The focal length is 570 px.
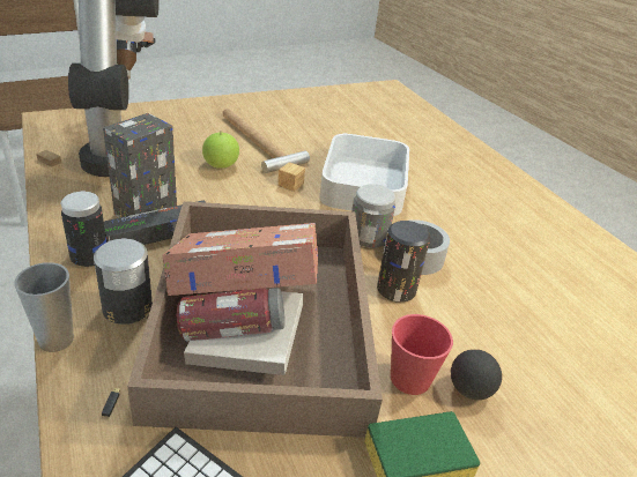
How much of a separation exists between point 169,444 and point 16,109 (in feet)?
6.262

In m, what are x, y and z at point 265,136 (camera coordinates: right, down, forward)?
(-0.130, -0.246, 1.379)

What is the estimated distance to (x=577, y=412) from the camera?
801mm

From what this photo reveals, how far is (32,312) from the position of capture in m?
0.735

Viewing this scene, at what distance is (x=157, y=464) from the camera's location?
0.655m

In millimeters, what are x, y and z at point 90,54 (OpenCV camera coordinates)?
(-432, -348, 1061)

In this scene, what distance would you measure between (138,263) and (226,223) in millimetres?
236

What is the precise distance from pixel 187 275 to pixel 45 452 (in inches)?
10.75

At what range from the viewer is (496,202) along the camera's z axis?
48.38 inches

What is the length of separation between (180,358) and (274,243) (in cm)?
20.8

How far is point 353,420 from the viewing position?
71.3 cm

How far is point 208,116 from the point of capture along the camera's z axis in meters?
1.444

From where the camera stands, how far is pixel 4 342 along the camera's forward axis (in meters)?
1.813

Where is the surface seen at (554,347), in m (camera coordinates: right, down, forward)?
(0.358, 0.165, 0.898)

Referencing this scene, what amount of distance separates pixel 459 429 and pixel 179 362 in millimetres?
378

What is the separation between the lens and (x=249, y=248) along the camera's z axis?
0.782 m

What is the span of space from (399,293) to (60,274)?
508mm

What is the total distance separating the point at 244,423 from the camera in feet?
2.335
